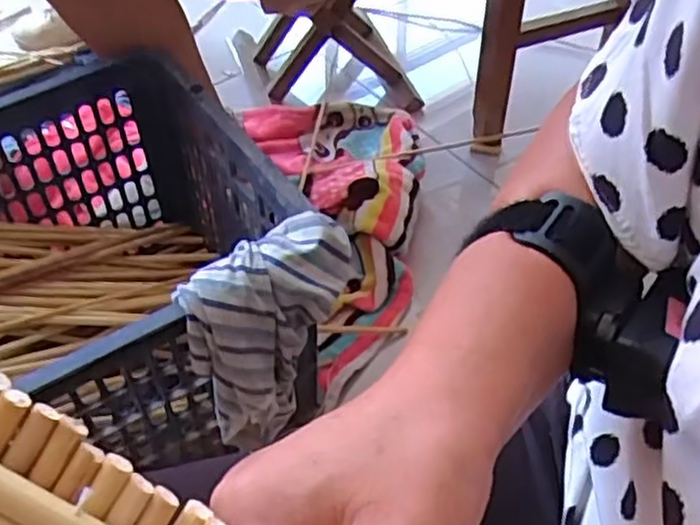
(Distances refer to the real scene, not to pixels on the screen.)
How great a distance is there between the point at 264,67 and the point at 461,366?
37.37 inches

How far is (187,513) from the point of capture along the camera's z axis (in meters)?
0.197

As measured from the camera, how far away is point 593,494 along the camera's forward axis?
334mm

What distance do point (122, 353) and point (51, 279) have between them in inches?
9.00

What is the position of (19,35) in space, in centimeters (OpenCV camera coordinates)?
(-53.3, -36.7, 116.3)

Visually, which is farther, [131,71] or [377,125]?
[377,125]

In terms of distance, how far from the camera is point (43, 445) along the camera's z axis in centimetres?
18.8

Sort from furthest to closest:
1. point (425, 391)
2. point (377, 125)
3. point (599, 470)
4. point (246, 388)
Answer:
1. point (377, 125)
2. point (246, 388)
3. point (599, 470)
4. point (425, 391)

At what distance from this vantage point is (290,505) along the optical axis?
0.200 metres

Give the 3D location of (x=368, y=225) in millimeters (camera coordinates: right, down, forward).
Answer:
(21, -43, 844)

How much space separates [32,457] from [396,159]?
785 millimetres

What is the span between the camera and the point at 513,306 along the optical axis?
24.6cm

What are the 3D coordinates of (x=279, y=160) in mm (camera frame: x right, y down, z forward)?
(-97, -141, 1004)

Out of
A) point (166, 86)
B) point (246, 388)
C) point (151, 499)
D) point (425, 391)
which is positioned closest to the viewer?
point (151, 499)

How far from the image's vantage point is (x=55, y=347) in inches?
25.31

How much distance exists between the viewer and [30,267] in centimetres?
69.1

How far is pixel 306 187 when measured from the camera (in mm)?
908

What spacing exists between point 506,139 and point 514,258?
2.560 ft

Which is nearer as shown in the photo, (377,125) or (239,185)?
(239,185)

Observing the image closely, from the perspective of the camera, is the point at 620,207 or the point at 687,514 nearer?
the point at 687,514

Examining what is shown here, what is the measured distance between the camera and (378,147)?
39.81 inches

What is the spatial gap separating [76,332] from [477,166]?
58.7 cm

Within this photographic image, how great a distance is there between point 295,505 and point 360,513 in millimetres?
18
